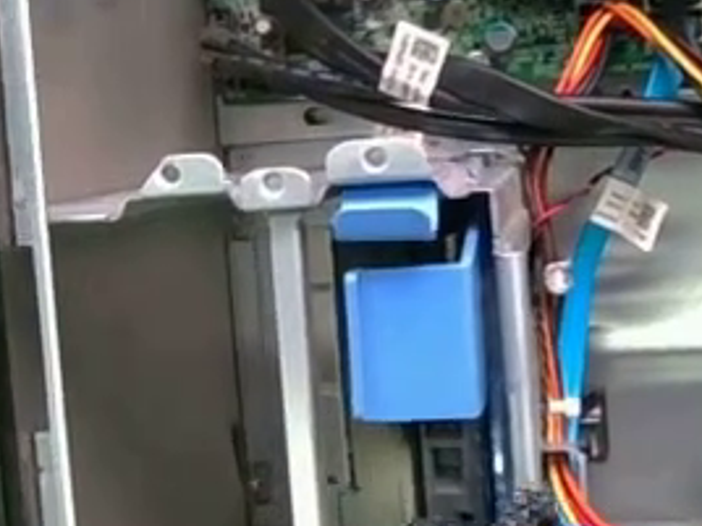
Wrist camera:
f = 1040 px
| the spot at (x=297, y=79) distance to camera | 0.261 metres |
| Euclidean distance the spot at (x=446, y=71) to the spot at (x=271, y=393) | 0.146 metres |
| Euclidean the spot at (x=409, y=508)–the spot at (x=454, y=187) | 0.057 metres |
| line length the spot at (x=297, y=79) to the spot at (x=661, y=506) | 0.179 metres |
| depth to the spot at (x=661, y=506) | 0.328 metres |
